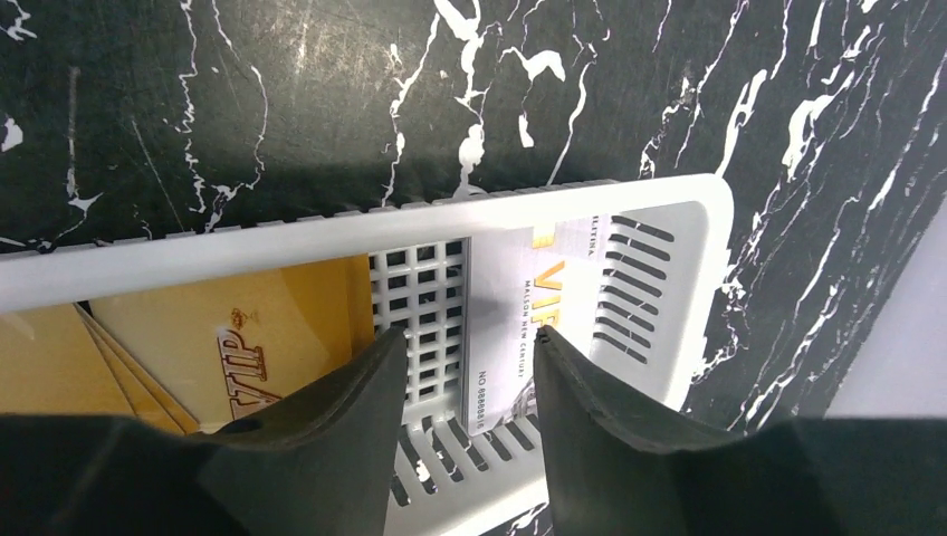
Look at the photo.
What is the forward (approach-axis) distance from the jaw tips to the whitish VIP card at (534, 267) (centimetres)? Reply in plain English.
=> The remaining forward travel before the fingers are even with the whitish VIP card at (534, 267) is 1.9 centimetres.
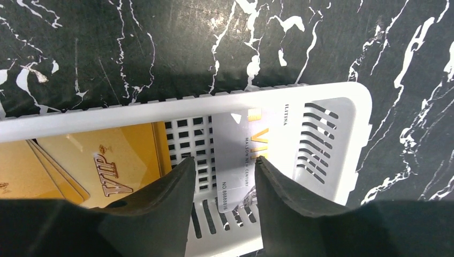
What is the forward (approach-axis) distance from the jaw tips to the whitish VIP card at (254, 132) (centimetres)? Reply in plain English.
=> The remaining forward travel before the fingers are even with the whitish VIP card at (254, 132) is 1.1 centimetres.
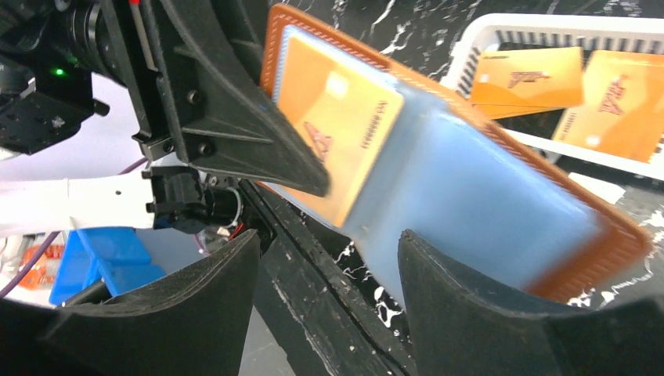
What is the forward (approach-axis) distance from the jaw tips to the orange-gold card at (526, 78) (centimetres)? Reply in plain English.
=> The remaining forward travel before the fingers are even with the orange-gold card at (526, 78) is 19.8 centimetres.
